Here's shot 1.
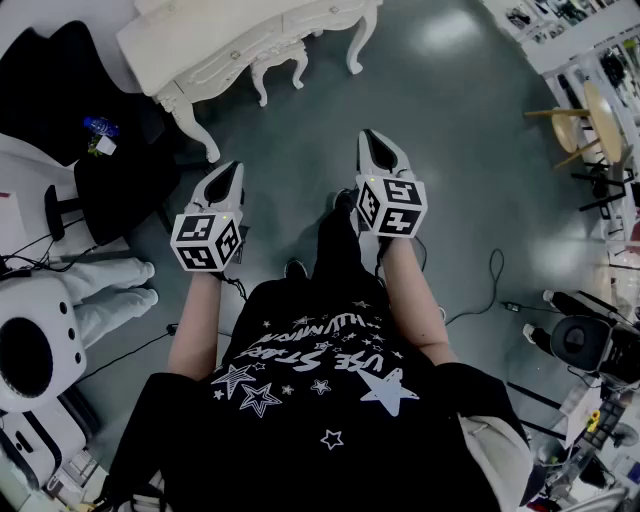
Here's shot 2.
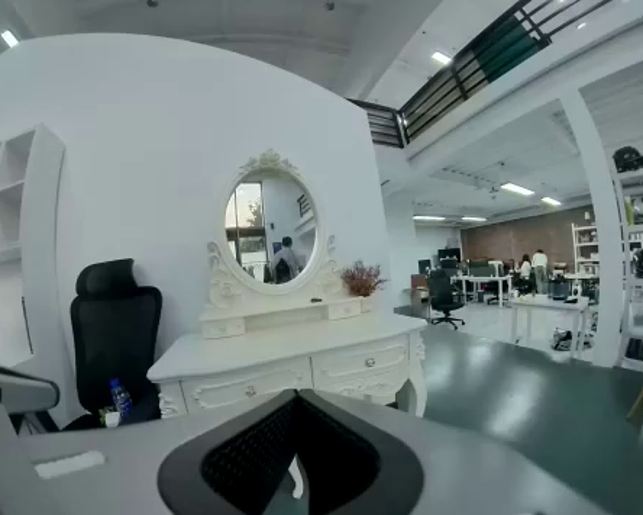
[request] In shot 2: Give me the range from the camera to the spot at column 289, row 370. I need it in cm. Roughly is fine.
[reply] 62cm.
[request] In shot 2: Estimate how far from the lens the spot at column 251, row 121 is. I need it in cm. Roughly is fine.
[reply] 106cm.
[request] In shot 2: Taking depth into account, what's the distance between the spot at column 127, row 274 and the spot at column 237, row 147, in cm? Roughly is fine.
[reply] 79cm.
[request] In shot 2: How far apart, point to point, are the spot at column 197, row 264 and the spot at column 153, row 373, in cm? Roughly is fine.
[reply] 55cm.
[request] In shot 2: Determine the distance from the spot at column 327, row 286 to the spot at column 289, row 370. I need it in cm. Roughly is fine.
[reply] 55cm.
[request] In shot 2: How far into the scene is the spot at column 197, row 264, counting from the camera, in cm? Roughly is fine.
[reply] 91cm.
